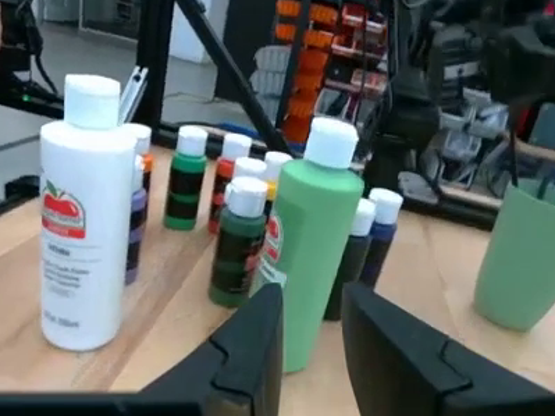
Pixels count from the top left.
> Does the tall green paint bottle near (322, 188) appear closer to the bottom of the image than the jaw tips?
No.
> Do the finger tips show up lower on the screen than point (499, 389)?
No.
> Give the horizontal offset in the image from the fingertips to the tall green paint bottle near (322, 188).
0.019 m right.
